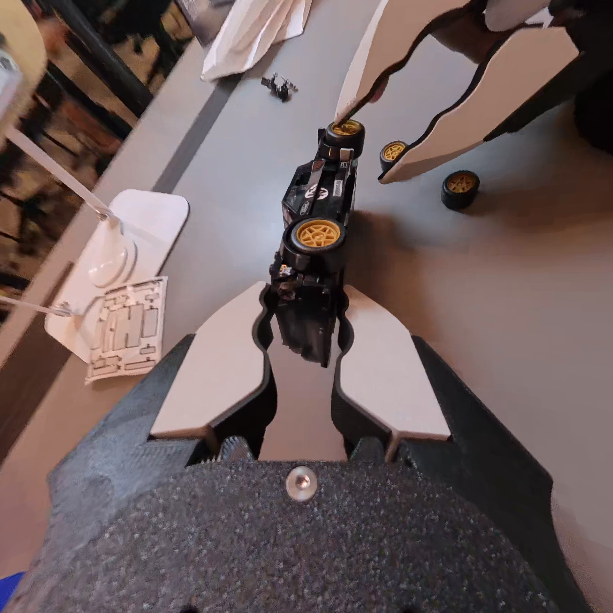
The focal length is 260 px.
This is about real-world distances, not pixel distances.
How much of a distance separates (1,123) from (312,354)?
1.018ft

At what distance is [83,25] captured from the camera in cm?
37.6

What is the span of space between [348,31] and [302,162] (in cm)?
18.9

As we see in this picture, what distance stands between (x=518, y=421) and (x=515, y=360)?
0.112 ft

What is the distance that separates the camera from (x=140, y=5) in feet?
4.770

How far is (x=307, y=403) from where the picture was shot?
19.4cm

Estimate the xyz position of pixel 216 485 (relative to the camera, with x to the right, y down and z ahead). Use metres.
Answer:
(-0.017, 0.034, 0.048)

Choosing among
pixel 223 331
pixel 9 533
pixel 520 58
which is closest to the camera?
pixel 223 331

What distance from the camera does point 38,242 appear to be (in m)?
2.050

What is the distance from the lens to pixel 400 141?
216 mm

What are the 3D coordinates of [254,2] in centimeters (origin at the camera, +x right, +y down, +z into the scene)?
(-6.5, -38.2, 32.3)

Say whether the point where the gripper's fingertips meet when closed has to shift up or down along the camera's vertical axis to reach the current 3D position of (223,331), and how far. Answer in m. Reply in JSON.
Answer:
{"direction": "down", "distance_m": 0.018}

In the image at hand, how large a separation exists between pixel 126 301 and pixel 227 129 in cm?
25.6

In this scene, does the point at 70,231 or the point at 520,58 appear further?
the point at 70,231

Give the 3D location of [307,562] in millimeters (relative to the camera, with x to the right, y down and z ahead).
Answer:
(0, 40, 40)

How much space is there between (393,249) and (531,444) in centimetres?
14.8

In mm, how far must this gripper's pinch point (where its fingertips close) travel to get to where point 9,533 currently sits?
410

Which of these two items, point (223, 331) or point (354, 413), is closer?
point (354, 413)

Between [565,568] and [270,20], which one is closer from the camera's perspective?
[565,568]

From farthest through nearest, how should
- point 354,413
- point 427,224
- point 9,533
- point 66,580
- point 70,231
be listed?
point 70,231, point 9,533, point 427,224, point 354,413, point 66,580

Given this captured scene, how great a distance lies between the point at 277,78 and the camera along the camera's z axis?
323 millimetres

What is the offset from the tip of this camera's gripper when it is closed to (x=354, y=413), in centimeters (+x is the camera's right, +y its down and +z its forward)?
(1.4, 3.8, -7.6)

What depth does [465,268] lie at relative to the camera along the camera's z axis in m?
0.182

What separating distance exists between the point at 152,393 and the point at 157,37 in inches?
98.16

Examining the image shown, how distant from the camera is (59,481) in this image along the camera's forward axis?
0.825 ft

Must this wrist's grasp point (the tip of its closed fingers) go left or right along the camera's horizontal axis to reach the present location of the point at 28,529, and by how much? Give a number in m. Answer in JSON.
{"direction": "left", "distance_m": 0.277}

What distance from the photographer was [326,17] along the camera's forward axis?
33.6 centimetres
